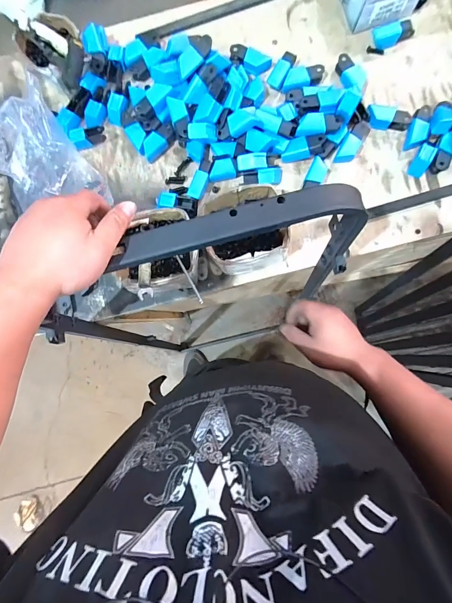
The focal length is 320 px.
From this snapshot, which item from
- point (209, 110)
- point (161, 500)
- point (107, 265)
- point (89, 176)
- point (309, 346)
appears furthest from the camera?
point (89, 176)

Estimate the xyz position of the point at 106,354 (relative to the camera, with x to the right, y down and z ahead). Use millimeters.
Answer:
(-534, 236, 1431)

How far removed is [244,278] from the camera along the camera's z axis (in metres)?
0.644

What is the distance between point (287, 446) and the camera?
263 millimetres

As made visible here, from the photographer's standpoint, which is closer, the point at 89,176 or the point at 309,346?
the point at 309,346

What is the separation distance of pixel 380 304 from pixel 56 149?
1073 millimetres

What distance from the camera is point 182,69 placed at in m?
0.620

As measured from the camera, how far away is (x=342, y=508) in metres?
0.210

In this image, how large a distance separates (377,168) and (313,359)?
45.1 centimetres

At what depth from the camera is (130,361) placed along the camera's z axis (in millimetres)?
1445

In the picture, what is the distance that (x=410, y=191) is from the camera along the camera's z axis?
65.6 cm

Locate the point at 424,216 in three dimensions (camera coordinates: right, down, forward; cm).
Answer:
(40.5, -17.3, 65.2)

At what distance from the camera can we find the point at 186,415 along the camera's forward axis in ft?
1.034

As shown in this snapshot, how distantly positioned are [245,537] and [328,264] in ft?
1.416

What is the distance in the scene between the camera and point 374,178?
0.661m

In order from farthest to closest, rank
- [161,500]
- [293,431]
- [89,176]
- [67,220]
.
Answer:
1. [89,176]
2. [67,220]
3. [293,431]
4. [161,500]

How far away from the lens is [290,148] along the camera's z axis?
644 millimetres

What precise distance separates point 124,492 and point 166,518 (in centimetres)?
4.3

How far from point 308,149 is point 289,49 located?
267 millimetres

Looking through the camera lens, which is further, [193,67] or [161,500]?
[193,67]

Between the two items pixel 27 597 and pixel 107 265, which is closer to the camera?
pixel 27 597

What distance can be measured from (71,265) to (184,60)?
1.769 feet

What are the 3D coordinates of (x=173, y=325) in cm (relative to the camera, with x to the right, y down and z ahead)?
(-23.5, 10.7, 144.4)
